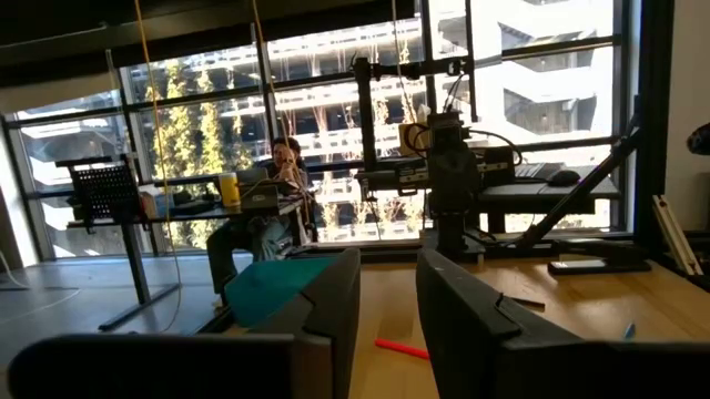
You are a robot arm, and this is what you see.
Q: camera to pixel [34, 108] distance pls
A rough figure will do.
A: Depth: 327 centimetres.
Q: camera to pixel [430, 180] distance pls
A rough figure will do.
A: Depth: 59 centimetres.
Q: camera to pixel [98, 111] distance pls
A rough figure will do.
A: Depth: 329 centimetres.
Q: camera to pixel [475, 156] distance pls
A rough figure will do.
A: Depth: 57 centimetres.
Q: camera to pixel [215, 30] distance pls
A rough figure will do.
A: Depth: 302 centimetres.
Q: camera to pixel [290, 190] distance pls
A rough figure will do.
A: Depth: 223 centimetres.
